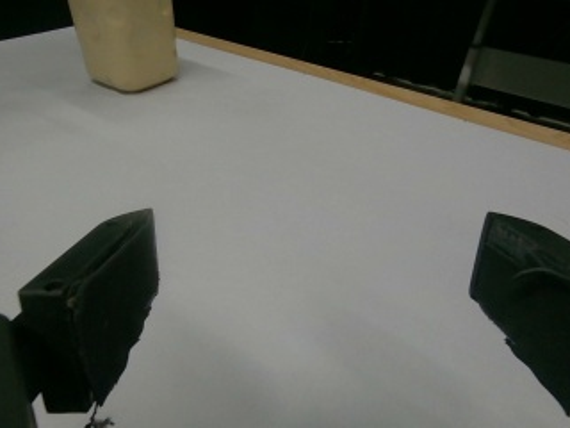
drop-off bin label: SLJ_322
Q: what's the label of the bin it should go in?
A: SLJ_322
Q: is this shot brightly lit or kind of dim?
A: it's kind of dim, with a dark background and a greyish look overall.
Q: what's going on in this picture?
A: two dark gripper fingers are spread open over a mostly empty white surface, with a cream-coloured container near the top left and a wooden edge along the back.
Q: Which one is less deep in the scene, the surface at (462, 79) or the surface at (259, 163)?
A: The surface at (259, 163)
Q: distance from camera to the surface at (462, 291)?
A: About 0.224 m
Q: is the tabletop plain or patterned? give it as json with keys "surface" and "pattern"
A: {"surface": "tabletop", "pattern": "plain"}
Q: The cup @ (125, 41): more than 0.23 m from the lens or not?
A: Yes
